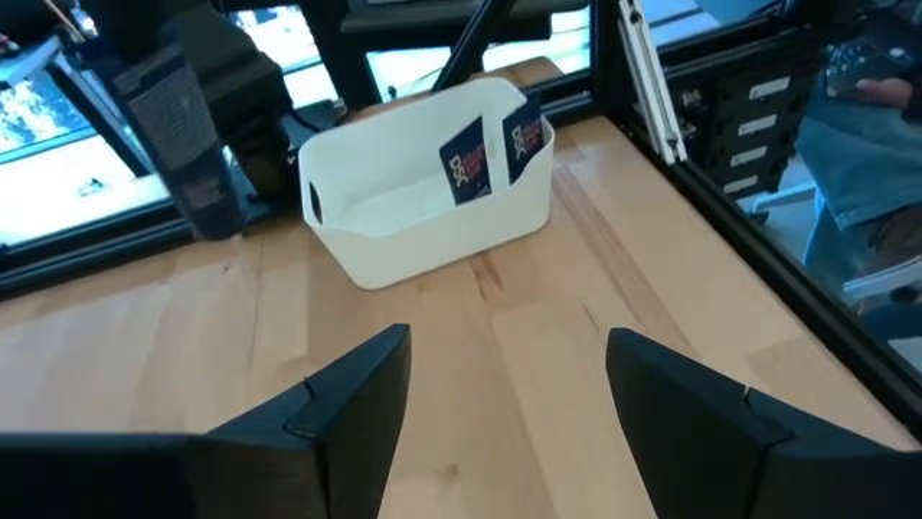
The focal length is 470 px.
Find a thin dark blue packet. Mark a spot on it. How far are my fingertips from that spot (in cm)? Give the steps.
Where the fingertips would meet: pixel (508, 346), depth ~ 11.0 cm
Thin dark blue packet: pixel (463, 153), depth ~ 33.3 cm
Forward = object depth - fingertip depth = 33.3 - 11.0 = 22.3 cm
Right of the fingertips ~ -1.2 cm
Down from the fingertips ~ -9.8 cm
Straight-line distance = sqrt(forward**2 + right**2 + down**2) = sqrt(22.3**2 + (-1.2)**2 + (-9.8)**2) = 24.4 cm
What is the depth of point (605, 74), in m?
0.467
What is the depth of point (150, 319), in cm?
41.8
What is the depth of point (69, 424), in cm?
35.5
